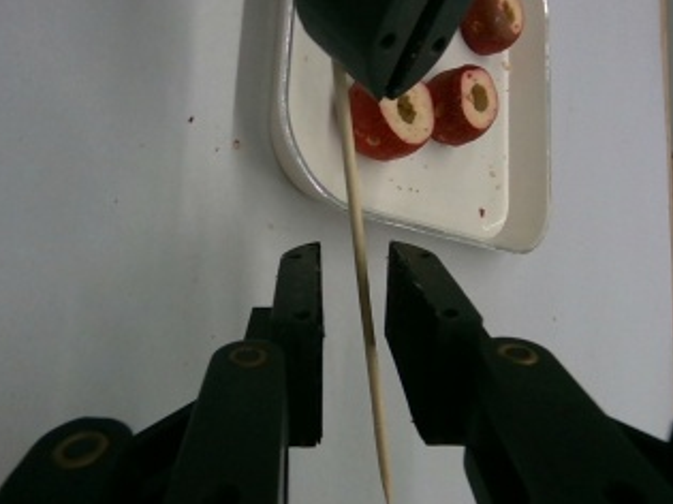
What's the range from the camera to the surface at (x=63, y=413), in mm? about 102 mm
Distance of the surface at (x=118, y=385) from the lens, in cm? about 11.1 cm
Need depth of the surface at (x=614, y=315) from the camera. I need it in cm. about 30.9 cm
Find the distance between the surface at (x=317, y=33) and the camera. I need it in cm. about 7.7 cm
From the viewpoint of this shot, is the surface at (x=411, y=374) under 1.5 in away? no
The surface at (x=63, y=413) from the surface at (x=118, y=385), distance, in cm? about 1.3 cm
